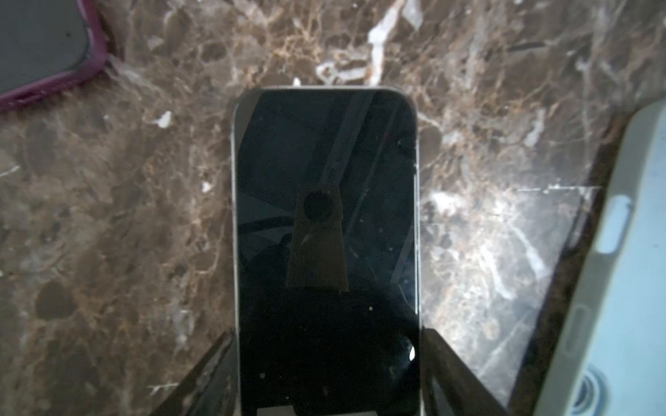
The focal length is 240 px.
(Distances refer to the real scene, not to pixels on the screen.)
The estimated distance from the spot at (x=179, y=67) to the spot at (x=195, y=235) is 2.6 inches.
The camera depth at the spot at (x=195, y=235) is 3.8 inches.
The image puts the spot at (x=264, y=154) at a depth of 3.5 inches.
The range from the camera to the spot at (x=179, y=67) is 3.8 inches.
